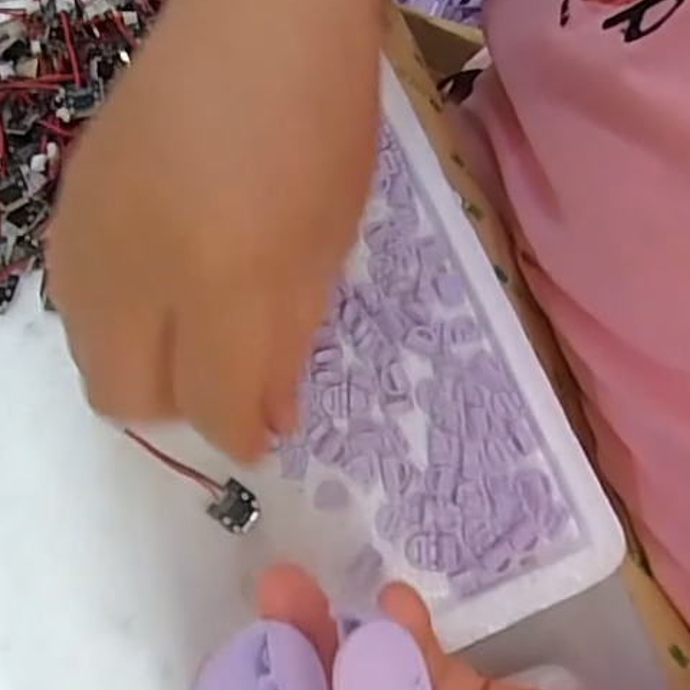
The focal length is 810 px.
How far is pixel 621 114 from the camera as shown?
194 millimetres

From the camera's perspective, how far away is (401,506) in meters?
0.259

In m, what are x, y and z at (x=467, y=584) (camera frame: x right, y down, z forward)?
(0.035, 0.068, 0.258)

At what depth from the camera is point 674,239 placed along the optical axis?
192 mm

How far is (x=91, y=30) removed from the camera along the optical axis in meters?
0.276

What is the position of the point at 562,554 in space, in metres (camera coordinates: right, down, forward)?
(0.064, 0.060, 0.261)

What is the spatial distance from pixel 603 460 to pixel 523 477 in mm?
35

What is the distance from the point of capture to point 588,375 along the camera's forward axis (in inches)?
10.41

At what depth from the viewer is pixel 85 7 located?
0.905 feet

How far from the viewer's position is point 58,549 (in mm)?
245

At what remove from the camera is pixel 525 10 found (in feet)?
0.870

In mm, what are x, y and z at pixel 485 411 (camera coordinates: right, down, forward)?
(44, 19, 267)

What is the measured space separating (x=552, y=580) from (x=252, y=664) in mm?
107

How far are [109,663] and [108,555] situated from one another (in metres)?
0.028

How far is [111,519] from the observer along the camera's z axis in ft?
0.815

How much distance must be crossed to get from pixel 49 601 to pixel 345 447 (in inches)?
3.77

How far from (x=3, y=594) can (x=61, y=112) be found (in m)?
0.149
